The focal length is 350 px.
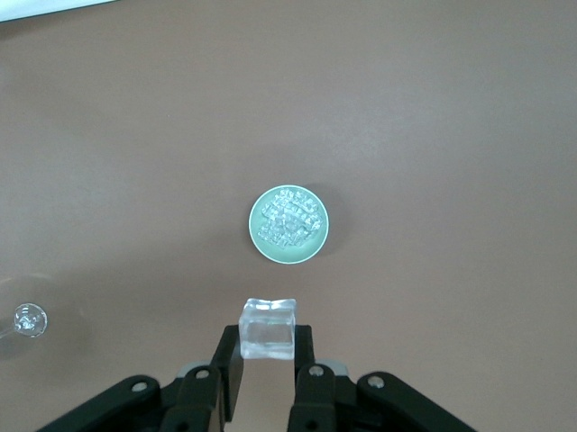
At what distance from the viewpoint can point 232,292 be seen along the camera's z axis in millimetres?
662

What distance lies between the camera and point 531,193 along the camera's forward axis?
610 mm

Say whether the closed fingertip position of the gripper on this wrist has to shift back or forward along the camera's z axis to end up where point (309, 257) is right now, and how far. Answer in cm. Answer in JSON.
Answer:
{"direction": "forward", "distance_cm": 43.2}

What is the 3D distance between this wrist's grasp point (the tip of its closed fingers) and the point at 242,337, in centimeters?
1.8

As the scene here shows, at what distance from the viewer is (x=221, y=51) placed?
61.4 centimetres

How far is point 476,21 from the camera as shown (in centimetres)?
58.4

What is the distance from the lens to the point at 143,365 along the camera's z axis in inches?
27.17

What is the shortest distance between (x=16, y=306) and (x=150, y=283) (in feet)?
0.926

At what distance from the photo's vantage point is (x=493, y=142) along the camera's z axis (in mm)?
604

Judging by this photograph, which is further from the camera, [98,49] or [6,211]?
[6,211]

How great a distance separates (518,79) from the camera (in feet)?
1.935

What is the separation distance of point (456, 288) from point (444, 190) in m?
0.182

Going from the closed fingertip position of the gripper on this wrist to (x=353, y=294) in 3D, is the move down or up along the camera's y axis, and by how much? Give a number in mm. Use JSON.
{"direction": "down", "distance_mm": 84}

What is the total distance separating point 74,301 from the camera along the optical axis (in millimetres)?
683

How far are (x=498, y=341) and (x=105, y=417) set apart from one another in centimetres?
72.4

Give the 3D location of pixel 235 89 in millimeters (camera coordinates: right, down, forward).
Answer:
(-98, -228, 620)

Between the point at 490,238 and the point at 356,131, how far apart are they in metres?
0.309

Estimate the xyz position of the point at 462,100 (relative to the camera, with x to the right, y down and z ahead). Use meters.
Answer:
(0.298, -0.203, 0.599)

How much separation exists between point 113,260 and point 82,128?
255 millimetres

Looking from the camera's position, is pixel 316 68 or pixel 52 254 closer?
pixel 316 68

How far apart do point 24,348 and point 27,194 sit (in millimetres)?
315

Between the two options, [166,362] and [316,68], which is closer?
[316,68]

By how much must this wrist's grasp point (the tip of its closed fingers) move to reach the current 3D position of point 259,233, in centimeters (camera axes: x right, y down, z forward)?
(-4.4, -3.2, 44.9)

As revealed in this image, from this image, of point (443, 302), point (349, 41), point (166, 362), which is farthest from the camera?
point (166, 362)

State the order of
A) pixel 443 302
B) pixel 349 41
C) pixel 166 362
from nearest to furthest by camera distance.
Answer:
1. pixel 349 41
2. pixel 443 302
3. pixel 166 362

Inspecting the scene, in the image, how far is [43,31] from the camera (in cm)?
62.8

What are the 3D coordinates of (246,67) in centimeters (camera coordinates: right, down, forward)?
(-7.8, -26.5, 61.4)
